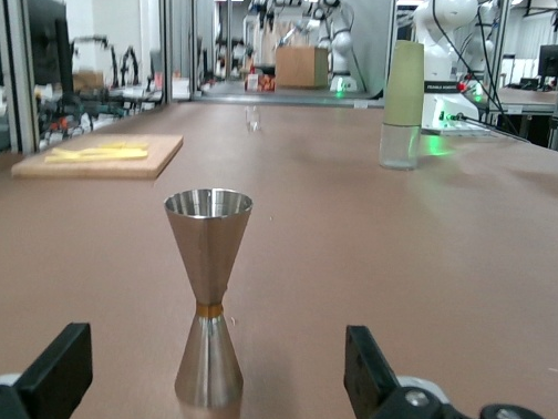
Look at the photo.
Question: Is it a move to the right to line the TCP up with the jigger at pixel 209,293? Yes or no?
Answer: no

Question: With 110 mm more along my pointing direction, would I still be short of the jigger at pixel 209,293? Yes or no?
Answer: no

